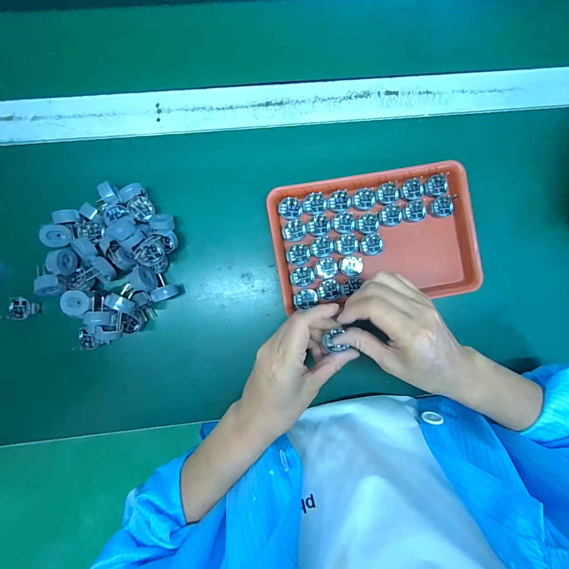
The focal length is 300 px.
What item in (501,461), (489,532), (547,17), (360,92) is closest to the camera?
(489,532)

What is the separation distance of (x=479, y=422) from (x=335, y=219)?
26.7cm

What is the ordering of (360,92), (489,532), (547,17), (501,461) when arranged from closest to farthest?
(489,532) < (501,461) < (360,92) < (547,17)

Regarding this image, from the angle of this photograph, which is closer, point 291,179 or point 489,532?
point 489,532

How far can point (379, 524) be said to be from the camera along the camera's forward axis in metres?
0.22

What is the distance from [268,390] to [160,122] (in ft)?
1.08

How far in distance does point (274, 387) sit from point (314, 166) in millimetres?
269

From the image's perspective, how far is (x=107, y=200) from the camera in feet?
1.12

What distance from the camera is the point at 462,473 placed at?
225 millimetres

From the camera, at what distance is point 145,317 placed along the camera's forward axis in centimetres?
36.5

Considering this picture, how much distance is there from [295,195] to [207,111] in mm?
149

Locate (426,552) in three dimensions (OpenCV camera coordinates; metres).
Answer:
(0.096, 0.180, 0.202)

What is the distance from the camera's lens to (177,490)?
31.8 centimetres

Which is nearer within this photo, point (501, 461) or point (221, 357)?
point (501, 461)

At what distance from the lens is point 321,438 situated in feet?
1.03

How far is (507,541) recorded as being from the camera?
0.18 metres

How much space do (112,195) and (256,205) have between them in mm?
157

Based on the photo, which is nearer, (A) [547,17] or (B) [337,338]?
(B) [337,338]

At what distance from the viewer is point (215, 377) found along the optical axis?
377 mm

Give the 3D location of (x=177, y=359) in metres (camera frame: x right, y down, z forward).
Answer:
(-0.129, 0.090, 0.378)

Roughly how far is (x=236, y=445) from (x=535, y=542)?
0.745ft

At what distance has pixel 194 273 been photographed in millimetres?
370

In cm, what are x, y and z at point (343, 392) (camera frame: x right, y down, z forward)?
(7.5, 13.2, 37.1)
